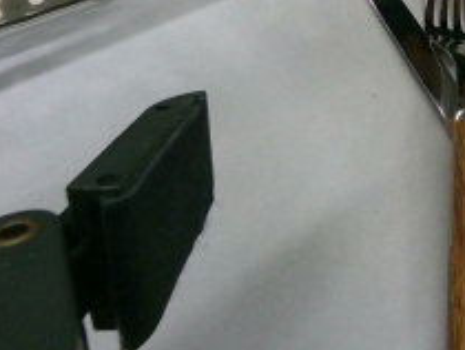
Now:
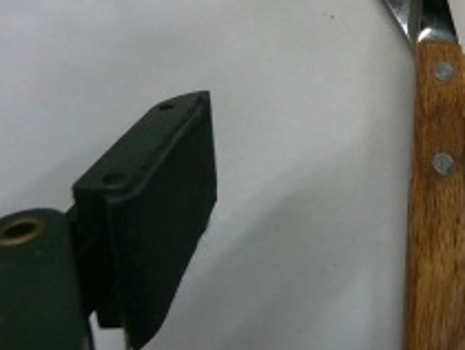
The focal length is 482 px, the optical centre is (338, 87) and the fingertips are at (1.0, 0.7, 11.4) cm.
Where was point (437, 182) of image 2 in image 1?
out of view
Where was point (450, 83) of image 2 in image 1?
out of view
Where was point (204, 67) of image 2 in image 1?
[257, 133]
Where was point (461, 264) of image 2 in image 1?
out of view
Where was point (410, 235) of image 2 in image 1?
[452, 300]
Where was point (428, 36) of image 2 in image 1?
out of view
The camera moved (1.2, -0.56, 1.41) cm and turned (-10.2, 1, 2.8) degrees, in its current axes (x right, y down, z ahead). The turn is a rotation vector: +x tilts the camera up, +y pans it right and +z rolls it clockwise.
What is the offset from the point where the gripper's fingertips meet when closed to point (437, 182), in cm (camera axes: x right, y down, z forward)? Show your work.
In image 1: out of view, so can't triangulate
Depth ≈ 12.7 cm
Right of the camera = (x - centre x) * depth / focal length = (437 - 338) * 12.7 / 482 = 2.6 cm
Down from the camera = (y - centre y) * depth / focal length = (182 - 87) * 12.7 / 482 = 2.5 cm
Offset = (right, down, depth) - fingertips = (2.6, 2.5, 12.7) - (1.0, 0.7, 11.4) = (1.6, 1.8, 1.3) cm
Between the fingers? no
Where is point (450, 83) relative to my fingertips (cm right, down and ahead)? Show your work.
In image 1: out of view, so can't triangulate
Depth ≈ 13.8 cm
Right of the camera = (x - centre x) * depth / focal length = (450 - 338) * 13.8 / 482 = 3.2 cm
Down from the camera = (y - centre y) * depth / focal length = (83 - 87) * 13.8 / 482 = -0.1 cm
Offset = (right, down, depth) - fingertips = (3.2, -0.1, 13.8) - (1.0, 0.7, 11.4) = (2.2, -0.8, 2.4) cm
Between the fingers? no
